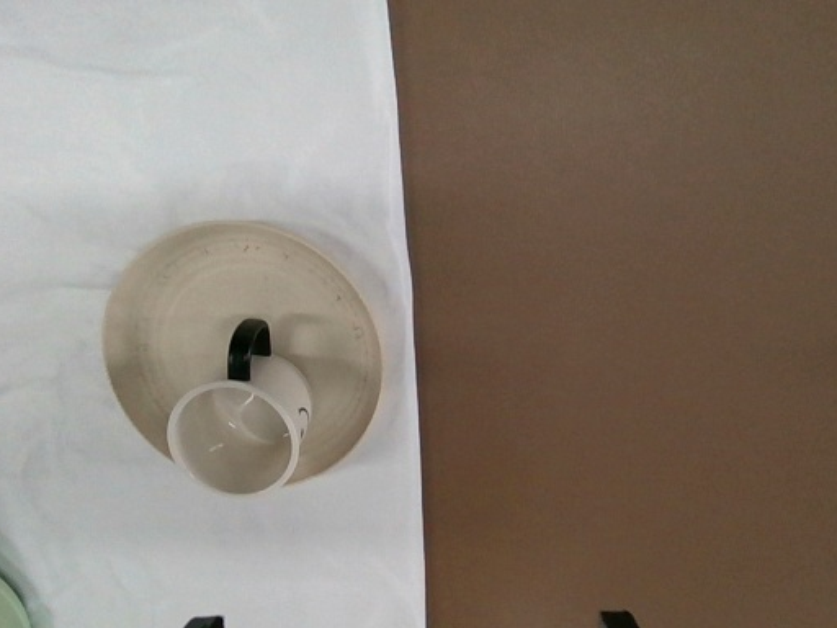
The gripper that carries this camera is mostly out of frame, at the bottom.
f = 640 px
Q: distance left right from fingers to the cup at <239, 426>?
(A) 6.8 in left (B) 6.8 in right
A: A
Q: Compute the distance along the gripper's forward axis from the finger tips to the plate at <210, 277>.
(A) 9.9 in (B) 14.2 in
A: B
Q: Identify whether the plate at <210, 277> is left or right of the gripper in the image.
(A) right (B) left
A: B
